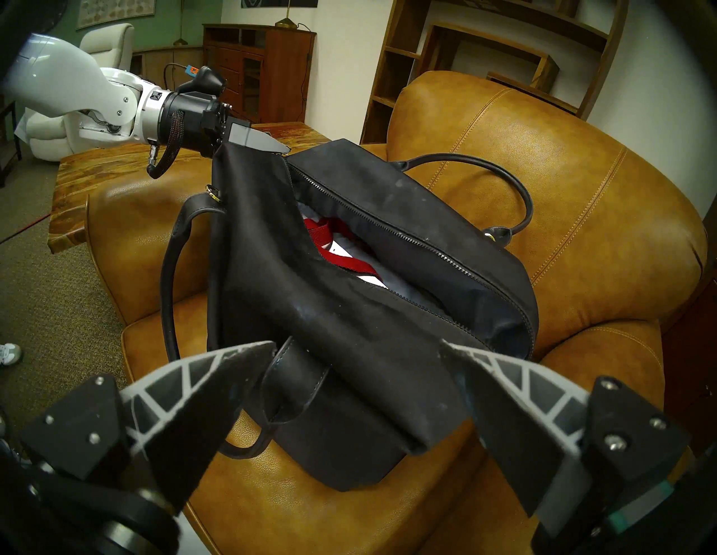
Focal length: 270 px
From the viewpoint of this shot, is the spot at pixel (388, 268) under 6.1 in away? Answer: No.
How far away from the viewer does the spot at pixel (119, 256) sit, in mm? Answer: I'd estimate 374 mm.
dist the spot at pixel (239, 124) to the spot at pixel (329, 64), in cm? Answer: Somewhere around 231.9 cm.
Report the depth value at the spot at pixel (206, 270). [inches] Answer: It's 18.5 in away.
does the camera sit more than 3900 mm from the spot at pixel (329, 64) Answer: No.
